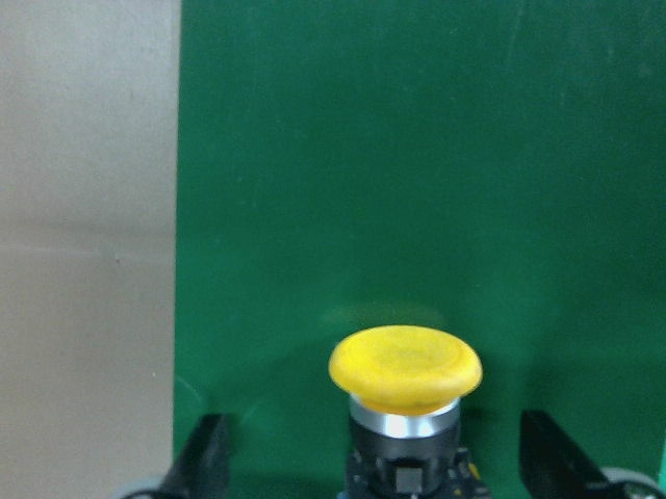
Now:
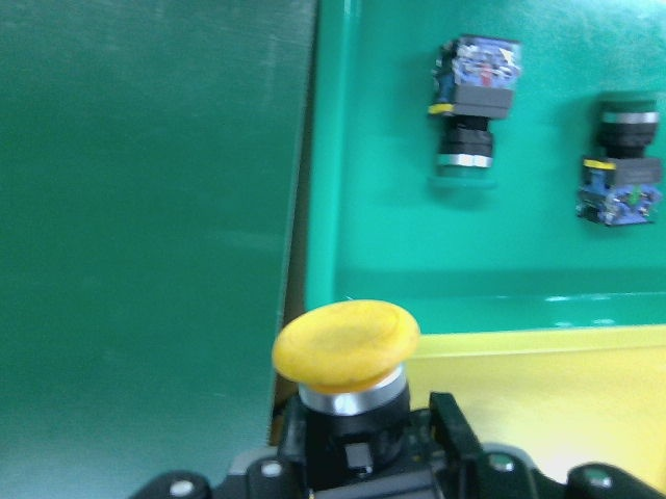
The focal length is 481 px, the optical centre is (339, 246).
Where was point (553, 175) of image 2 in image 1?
out of view
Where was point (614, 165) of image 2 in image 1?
out of view
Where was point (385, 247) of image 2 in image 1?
out of view
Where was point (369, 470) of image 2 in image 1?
moved
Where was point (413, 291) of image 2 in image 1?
out of view
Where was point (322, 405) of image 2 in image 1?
moved
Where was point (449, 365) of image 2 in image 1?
out of view
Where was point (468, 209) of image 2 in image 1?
out of view
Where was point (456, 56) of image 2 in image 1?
out of view
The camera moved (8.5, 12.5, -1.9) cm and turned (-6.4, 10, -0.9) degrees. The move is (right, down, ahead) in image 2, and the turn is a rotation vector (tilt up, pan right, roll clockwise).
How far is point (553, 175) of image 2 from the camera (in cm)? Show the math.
Match in image 1: out of view, so can't triangulate
Estimated depth ≈ 29.4 cm
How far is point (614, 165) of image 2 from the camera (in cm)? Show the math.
Match in image 1: out of view, so can't triangulate
Estimated depth ≈ 27.3 cm
